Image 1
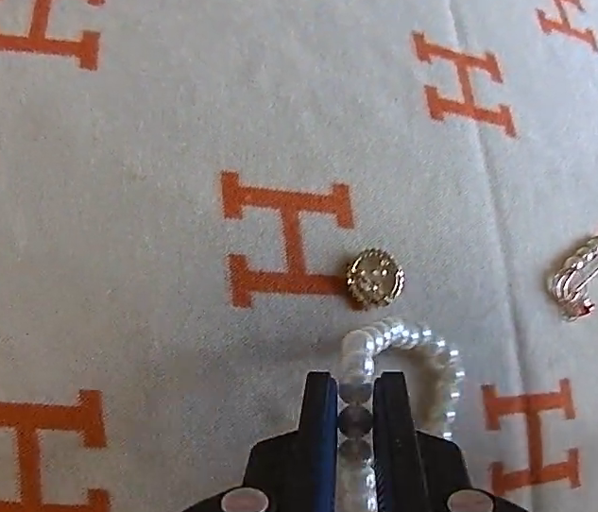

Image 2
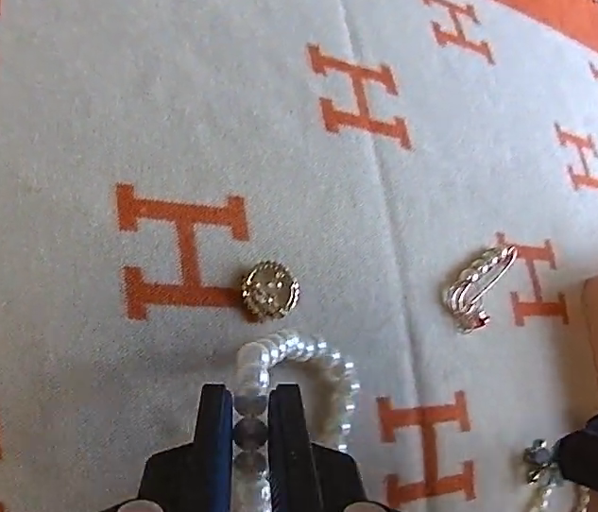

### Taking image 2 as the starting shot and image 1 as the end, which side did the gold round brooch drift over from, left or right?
left

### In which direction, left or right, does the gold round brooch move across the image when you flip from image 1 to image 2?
left

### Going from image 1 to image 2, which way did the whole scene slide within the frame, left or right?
left

